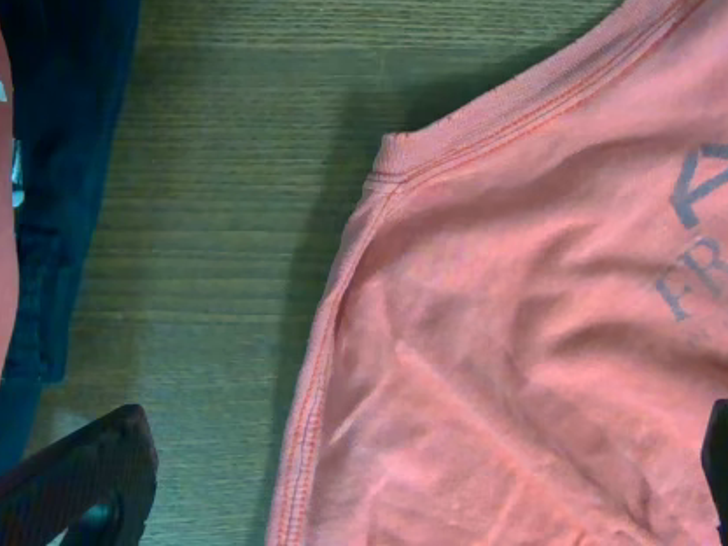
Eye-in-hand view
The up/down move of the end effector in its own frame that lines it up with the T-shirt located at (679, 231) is 1.2 inches down.
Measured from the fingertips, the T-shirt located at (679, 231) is 6.8 inches away.
